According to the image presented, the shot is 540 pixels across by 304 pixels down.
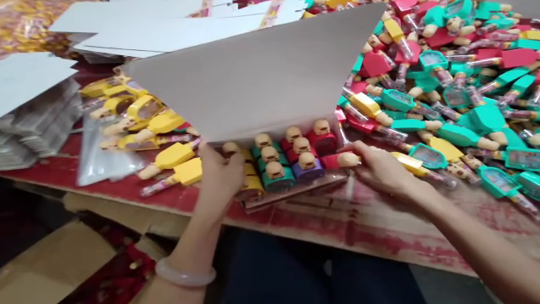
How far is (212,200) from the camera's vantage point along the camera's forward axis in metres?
0.36

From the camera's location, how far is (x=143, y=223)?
84.6cm

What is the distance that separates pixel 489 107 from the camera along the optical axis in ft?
1.75

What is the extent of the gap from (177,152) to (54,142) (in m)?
0.30

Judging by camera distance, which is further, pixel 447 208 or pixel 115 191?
pixel 115 191

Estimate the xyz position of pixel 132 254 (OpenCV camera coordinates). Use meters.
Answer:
(-0.465, 0.449, 1.135)

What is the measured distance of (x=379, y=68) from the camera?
570mm

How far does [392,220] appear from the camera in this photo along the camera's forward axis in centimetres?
51.7

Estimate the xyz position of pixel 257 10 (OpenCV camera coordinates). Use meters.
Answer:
(-0.037, -0.513, 0.653)

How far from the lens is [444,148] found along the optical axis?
0.55 meters

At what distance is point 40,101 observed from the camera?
0.63m

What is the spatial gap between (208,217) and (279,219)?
0.732 feet

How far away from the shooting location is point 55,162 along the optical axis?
27.41 inches

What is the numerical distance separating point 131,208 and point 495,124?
94.1 cm

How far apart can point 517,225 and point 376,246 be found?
0.27 m

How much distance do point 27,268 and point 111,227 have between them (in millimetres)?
254

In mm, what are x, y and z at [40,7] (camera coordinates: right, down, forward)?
(-705, -593, 811)

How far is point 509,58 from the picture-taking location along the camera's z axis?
50.0 cm

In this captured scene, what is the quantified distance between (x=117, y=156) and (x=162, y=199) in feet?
0.57
